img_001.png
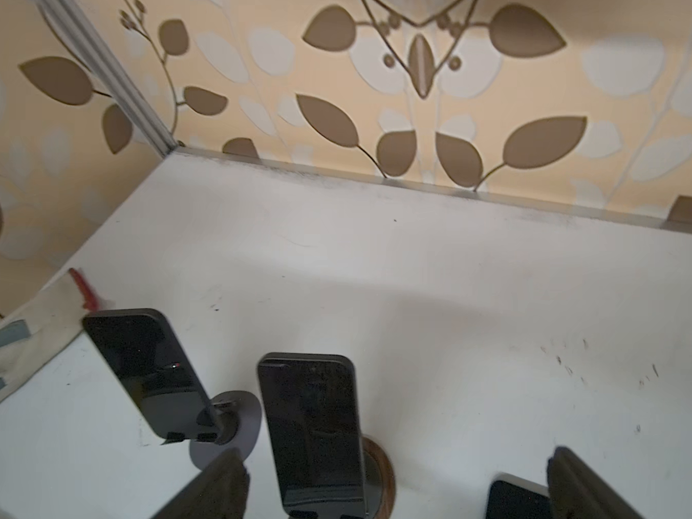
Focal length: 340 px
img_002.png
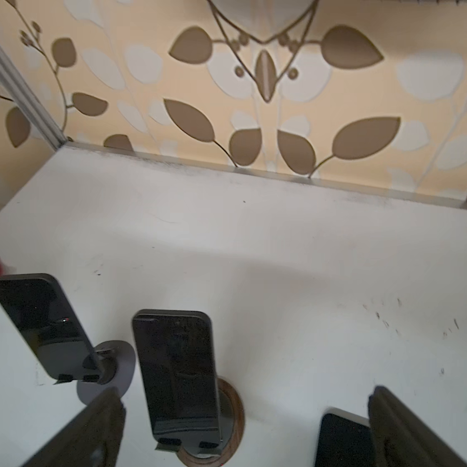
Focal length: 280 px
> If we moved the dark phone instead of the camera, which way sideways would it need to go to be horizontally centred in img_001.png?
right
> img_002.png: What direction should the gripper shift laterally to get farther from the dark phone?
right
